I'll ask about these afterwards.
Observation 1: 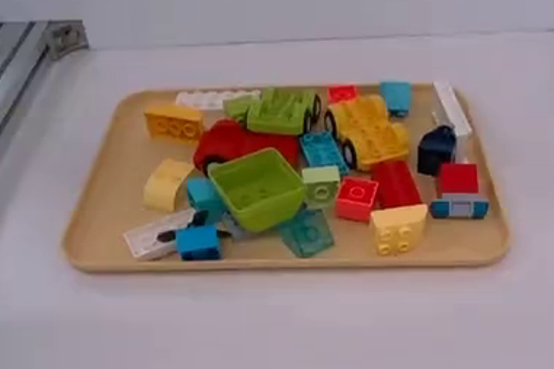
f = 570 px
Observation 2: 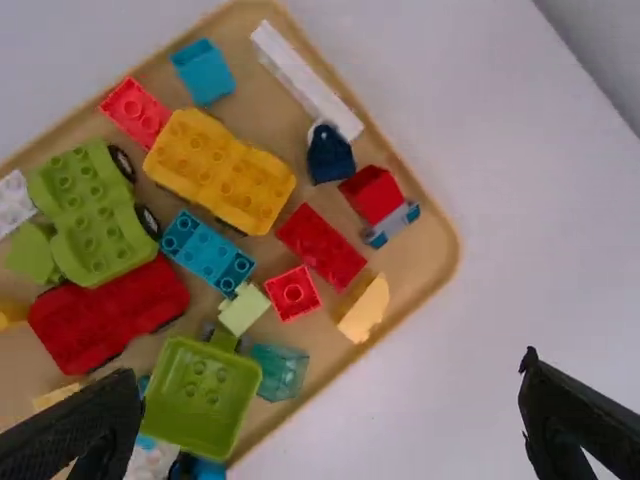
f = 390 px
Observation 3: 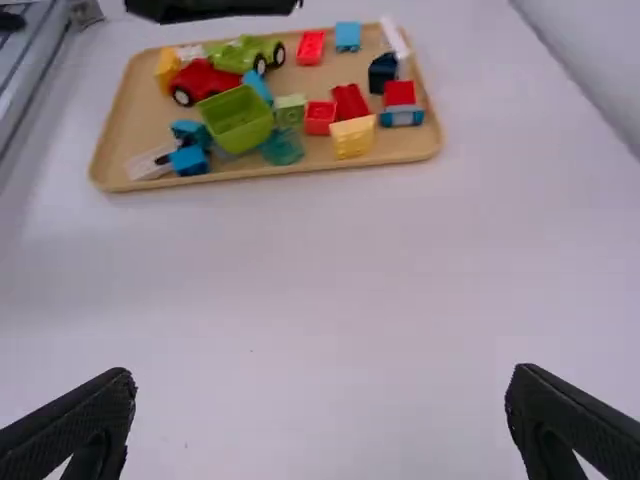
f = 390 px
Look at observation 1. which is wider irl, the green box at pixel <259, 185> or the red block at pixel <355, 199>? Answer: the green box
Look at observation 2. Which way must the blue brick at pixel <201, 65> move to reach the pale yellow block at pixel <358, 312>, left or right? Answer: right
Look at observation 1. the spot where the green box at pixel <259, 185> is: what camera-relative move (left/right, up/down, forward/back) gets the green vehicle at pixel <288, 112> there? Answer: 0.022 m to the left / 0.079 m down / 0.058 m back
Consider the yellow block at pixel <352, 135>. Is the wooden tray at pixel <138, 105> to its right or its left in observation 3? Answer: left
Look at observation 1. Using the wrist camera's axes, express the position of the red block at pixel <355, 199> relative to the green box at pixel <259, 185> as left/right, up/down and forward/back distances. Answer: 0.084 m to the right / 0.014 m down / 0.007 m back
